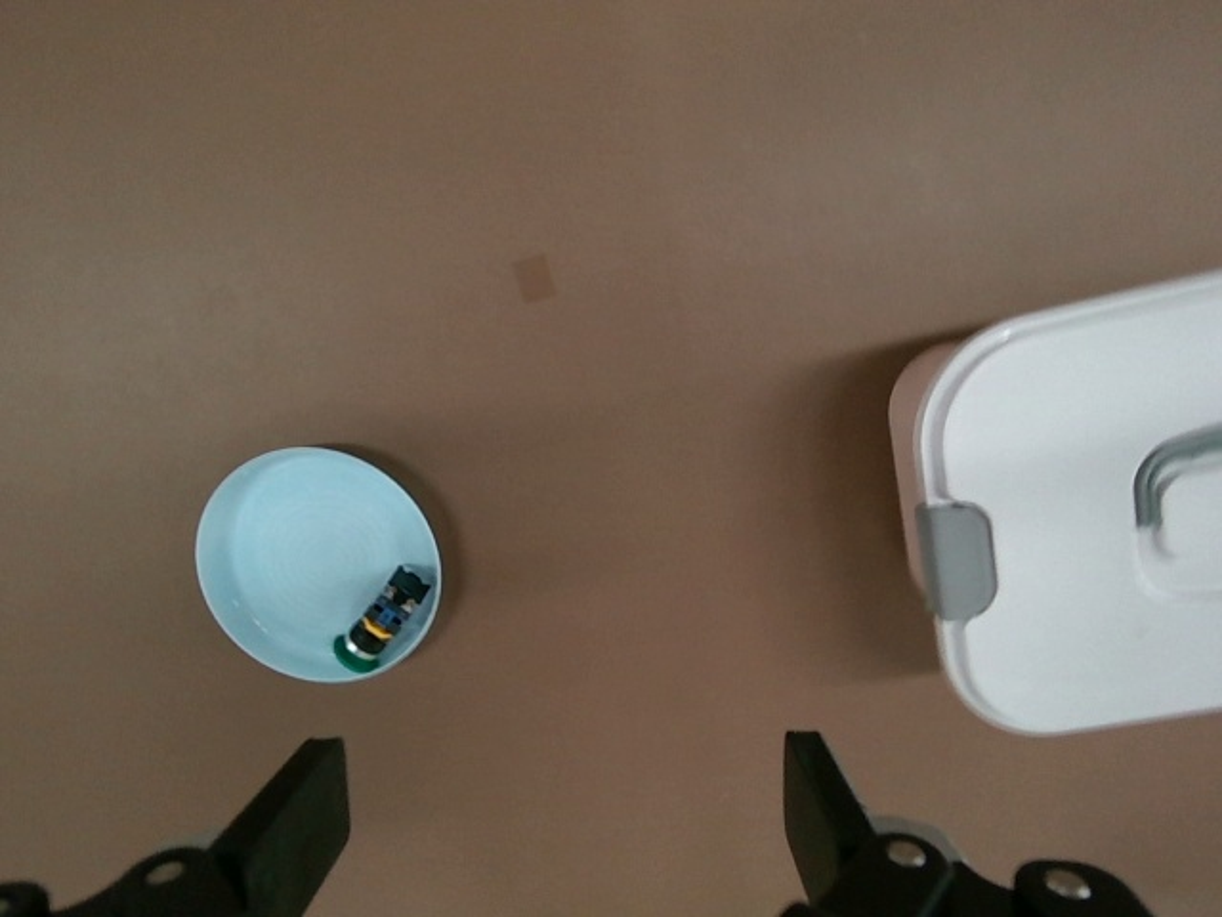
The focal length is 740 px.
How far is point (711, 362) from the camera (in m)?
0.525
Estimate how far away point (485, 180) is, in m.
0.504
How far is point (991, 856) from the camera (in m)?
0.605
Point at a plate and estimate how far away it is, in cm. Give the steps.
Location: (308, 530)
Edges: (197, 564), (440, 564)
Span in pixels = 440 − 197 = 243 px
Real span ≈ 18.6 cm
Depth = focal length × real span ÷ span in pixels = 740 × 18.6 ÷ 243 = 56.6 cm
